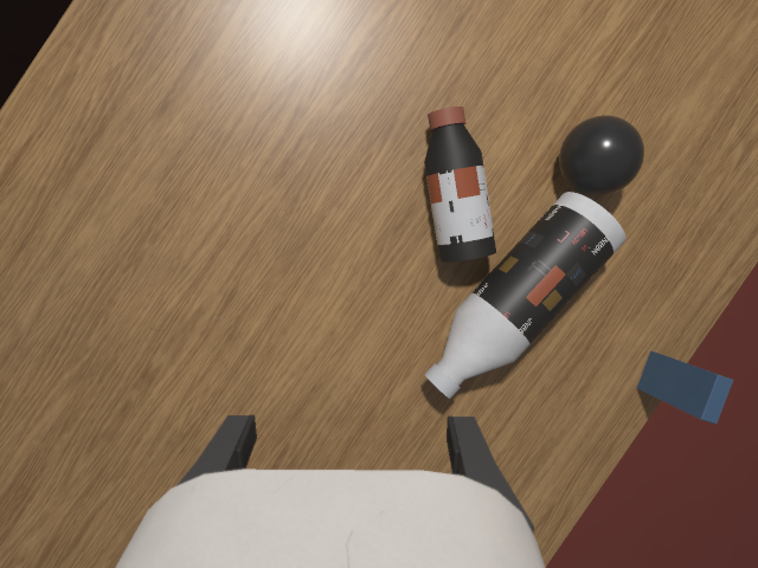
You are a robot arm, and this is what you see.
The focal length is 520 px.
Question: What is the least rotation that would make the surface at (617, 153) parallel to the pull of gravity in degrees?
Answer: 82

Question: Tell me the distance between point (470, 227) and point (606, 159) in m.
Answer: 0.119

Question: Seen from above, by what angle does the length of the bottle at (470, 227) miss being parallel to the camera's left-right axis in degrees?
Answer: 80

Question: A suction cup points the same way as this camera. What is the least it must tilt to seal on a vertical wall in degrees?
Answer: 81

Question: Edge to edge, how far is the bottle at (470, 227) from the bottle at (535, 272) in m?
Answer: 0.009

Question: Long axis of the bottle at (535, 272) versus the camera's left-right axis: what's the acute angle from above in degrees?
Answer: 47

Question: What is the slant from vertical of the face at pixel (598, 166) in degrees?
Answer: 53

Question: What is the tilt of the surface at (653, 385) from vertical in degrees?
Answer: 0

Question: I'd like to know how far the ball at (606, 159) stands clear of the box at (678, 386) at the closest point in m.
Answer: 0.162

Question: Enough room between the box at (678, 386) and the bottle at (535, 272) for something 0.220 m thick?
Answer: no

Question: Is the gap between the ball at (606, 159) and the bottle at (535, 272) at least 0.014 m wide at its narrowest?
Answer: no

